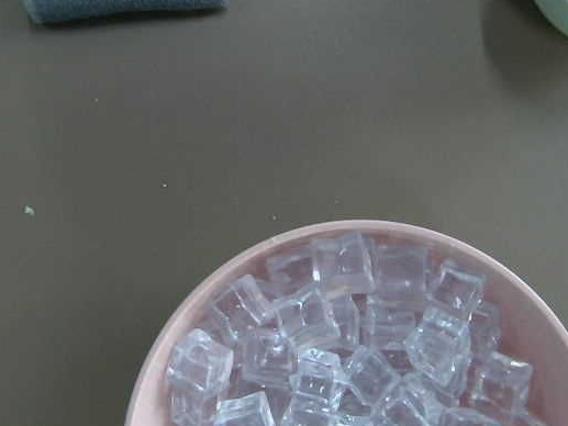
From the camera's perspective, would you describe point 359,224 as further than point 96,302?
No

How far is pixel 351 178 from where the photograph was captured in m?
0.316

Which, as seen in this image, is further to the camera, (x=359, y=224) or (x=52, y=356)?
(x=52, y=356)

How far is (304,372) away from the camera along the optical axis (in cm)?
24.6

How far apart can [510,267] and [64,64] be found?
305mm

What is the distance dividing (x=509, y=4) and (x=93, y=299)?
31.9 centimetres

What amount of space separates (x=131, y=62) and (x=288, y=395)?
21.8 cm

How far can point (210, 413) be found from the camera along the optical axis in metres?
0.247

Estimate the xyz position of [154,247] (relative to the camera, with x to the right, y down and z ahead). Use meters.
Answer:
(-0.080, 0.021, 0.311)

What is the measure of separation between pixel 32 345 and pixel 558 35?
14.94 inches

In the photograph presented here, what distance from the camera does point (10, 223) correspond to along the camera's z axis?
309 millimetres

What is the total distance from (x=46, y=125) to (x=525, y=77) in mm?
302

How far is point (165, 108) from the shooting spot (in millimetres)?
314

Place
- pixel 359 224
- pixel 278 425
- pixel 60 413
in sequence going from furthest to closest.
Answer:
pixel 60 413
pixel 278 425
pixel 359 224

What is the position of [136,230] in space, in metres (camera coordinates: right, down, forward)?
(-0.091, 0.011, 0.311)

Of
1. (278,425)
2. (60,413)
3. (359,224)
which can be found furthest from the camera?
(60,413)

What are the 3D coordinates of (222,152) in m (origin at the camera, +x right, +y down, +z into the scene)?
(-0.038, -0.038, 0.314)

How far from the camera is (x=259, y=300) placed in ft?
0.805

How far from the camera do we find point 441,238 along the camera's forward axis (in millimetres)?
218

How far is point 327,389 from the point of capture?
248 mm

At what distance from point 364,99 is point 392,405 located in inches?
6.99

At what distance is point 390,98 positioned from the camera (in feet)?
1.044

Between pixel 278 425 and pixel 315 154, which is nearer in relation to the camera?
pixel 278 425
